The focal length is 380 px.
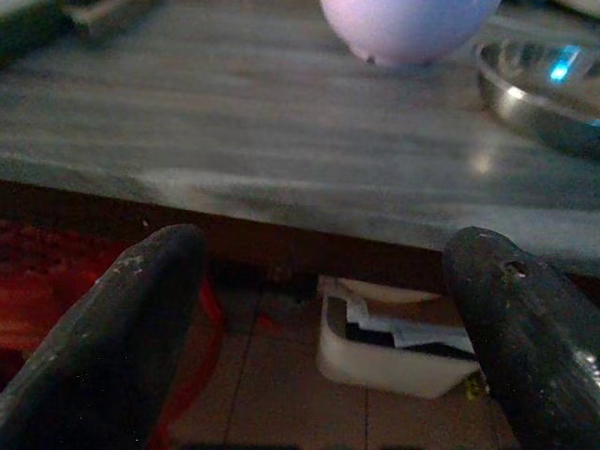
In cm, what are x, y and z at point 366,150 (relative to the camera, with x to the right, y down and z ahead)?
(3.4, -4.0, 20.7)

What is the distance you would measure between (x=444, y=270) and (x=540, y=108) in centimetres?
15.8

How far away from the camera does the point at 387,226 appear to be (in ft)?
0.569

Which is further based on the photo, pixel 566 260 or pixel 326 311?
pixel 326 311

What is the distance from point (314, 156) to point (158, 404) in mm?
150

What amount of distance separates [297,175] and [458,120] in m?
0.118

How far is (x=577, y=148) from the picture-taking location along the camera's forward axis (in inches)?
8.04

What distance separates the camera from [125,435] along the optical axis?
64 mm

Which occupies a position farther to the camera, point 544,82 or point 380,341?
point 380,341

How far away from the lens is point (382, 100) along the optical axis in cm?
24.6

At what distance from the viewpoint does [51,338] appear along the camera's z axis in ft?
0.193

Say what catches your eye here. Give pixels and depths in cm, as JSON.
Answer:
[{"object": "lilac bowl", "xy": [408, 28], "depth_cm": 25.6}]

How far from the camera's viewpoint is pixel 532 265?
0.074 m

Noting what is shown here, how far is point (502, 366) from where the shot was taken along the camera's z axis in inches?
2.96

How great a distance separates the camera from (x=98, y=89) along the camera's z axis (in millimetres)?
233

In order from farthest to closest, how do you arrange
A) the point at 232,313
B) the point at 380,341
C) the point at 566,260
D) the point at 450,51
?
1. the point at 232,313
2. the point at 380,341
3. the point at 450,51
4. the point at 566,260

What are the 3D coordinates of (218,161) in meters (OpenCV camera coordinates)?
(-0.043, -0.032, 0.191)

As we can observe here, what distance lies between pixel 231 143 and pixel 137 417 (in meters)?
0.157
